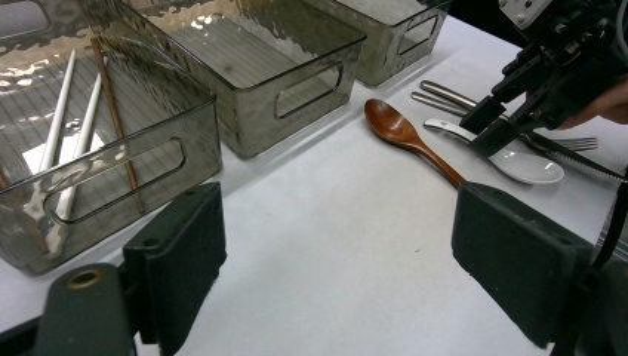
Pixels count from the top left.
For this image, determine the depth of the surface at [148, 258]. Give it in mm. roughly 63 millimetres
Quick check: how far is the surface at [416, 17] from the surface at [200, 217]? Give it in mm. roughly 359 millimetres
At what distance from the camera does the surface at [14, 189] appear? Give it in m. roughly 0.160 metres
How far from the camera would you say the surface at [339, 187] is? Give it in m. roughly 0.283 metres
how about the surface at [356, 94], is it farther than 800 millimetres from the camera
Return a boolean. false
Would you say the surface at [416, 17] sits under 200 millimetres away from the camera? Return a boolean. false
